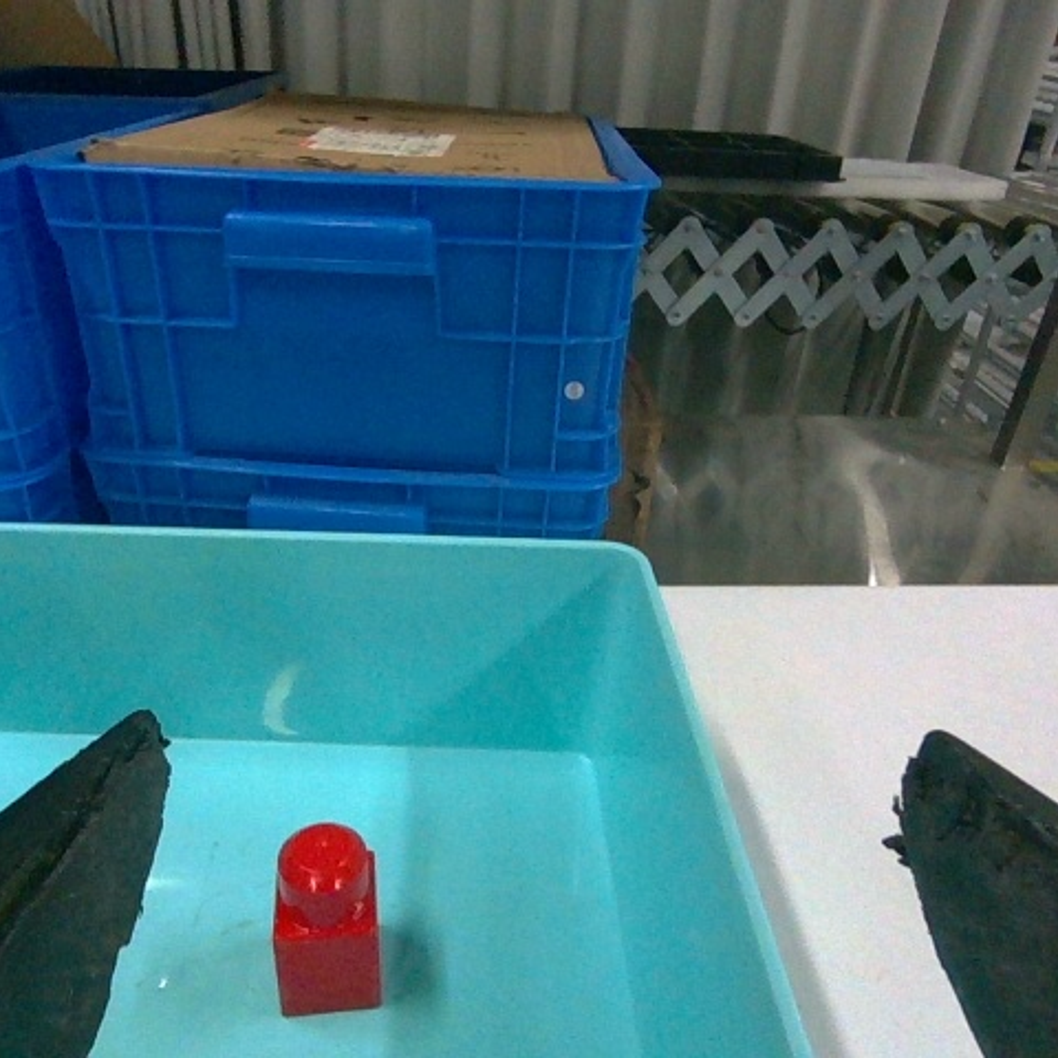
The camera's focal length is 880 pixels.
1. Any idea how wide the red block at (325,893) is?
3.0 cm
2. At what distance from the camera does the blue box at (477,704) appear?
36.8 cm
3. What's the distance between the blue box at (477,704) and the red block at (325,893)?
12.9 cm
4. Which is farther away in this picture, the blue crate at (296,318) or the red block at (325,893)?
the blue crate
